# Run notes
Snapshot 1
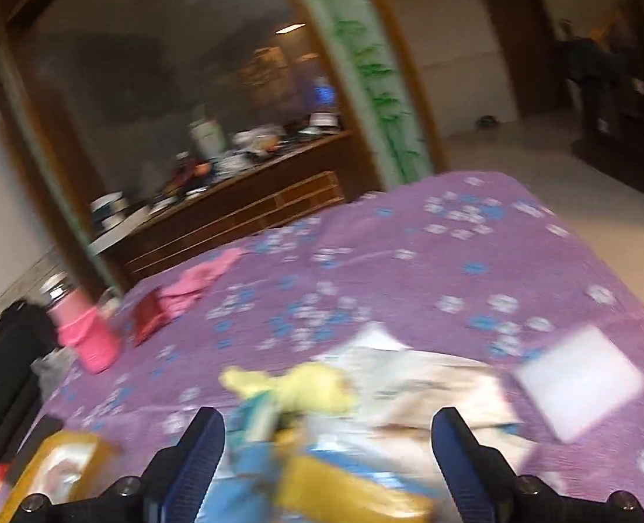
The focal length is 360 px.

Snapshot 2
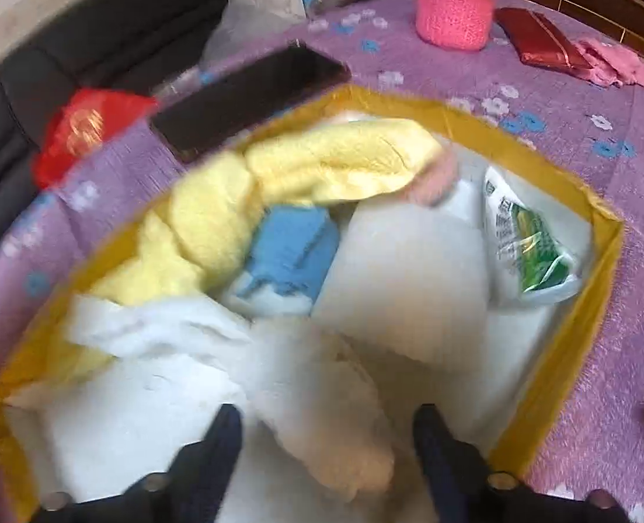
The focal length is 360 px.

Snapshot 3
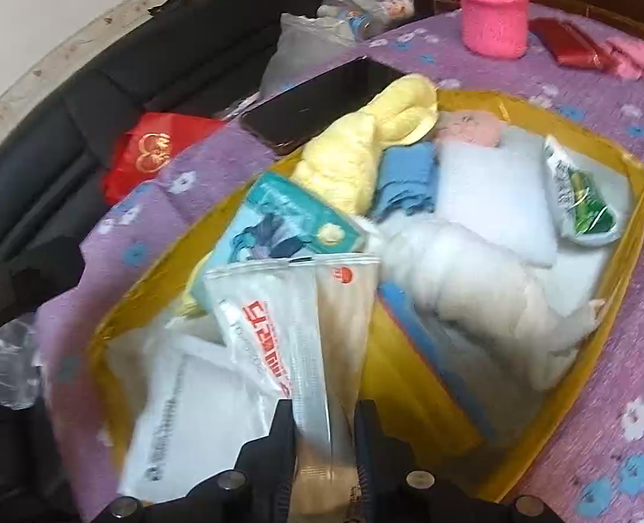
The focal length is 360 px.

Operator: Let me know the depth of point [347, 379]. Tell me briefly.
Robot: 12.0 centimeters, roughly.
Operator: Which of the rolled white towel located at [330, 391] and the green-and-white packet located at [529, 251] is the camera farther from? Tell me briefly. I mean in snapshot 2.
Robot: Probably the green-and-white packet.
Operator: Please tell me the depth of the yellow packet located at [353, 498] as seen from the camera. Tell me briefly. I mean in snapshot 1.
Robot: Around 15.3 centimeters.
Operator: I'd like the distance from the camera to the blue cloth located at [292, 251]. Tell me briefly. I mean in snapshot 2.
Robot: 15.3 centimeters from the camera.
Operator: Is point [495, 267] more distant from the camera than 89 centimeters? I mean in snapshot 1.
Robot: No.
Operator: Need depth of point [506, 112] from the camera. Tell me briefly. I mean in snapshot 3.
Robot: The depth is 20.4 centimeters.
